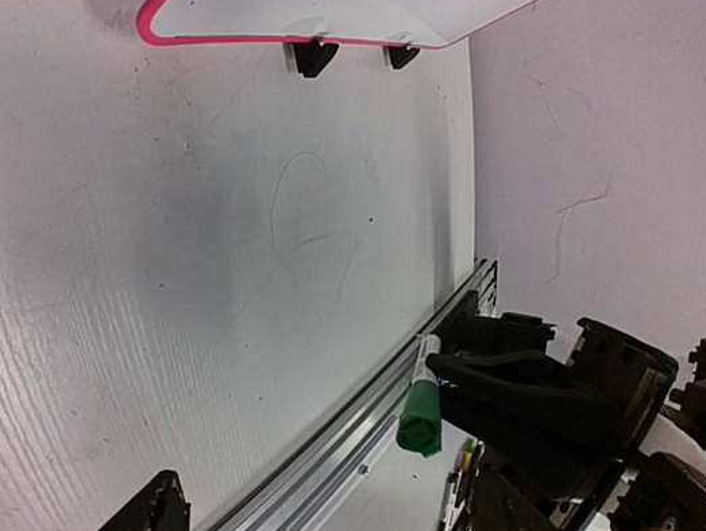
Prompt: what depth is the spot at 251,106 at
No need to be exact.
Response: 28 cm

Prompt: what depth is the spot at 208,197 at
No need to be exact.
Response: 26 cm

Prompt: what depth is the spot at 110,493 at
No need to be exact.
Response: 21 cm

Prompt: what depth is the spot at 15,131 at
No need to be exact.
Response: 15 cm

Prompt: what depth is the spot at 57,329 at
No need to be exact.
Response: 18 cm

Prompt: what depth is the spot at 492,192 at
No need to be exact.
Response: 74 cm

